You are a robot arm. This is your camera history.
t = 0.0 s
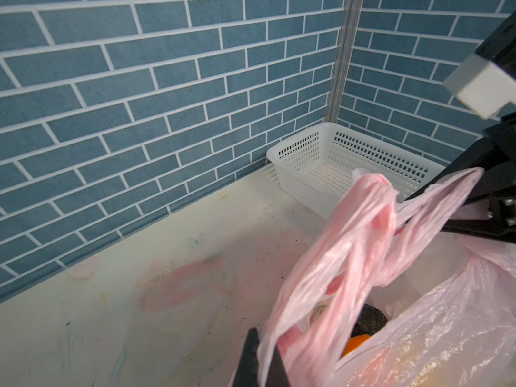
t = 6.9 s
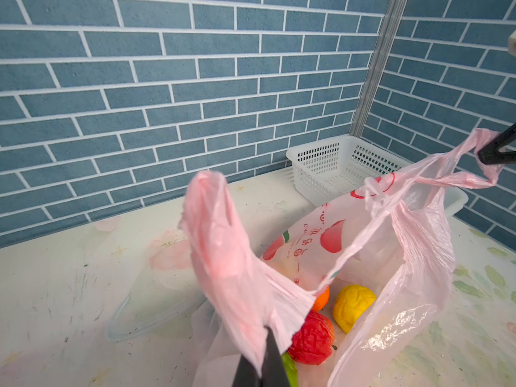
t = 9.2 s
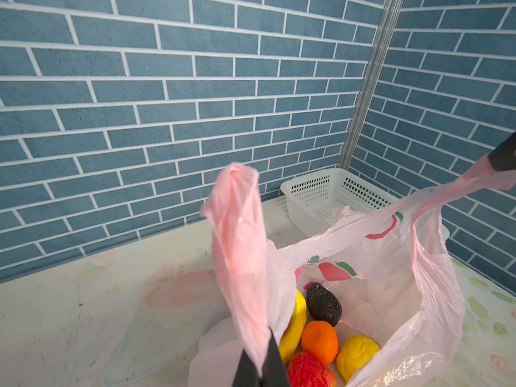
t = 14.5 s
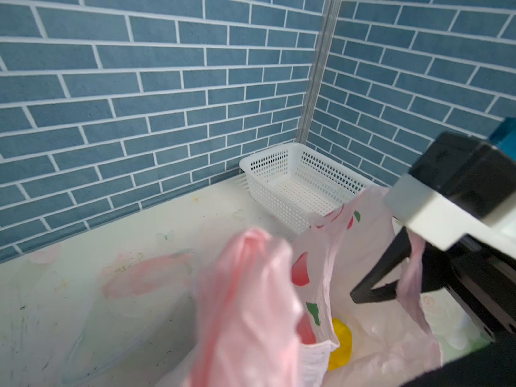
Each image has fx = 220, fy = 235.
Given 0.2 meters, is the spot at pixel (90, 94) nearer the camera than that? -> No.
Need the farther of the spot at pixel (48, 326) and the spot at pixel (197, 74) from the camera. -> The spot at pixel (197, 74).
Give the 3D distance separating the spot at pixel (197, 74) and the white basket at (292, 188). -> Roughly 0.404 meters.
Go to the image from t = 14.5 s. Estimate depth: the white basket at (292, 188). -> Roughly 0.721 meters.
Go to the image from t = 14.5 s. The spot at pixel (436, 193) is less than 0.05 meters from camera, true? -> No.
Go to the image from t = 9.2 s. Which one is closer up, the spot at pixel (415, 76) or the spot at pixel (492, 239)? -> The spot at pixel (492, 239).
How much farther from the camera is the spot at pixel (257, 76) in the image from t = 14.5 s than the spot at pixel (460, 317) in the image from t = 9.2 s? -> 0.424 meters.
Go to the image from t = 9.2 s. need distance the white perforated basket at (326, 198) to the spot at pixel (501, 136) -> Roughly 0.440 meters.
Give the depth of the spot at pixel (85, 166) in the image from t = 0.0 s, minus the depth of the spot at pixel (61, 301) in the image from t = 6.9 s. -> 0.061 meters.
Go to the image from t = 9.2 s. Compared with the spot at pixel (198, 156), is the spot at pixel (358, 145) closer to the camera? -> No.
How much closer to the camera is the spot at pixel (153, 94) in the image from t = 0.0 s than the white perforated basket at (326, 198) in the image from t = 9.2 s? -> 0.305 meters.
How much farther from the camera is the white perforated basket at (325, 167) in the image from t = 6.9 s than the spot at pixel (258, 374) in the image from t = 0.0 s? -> 0.629 meters.
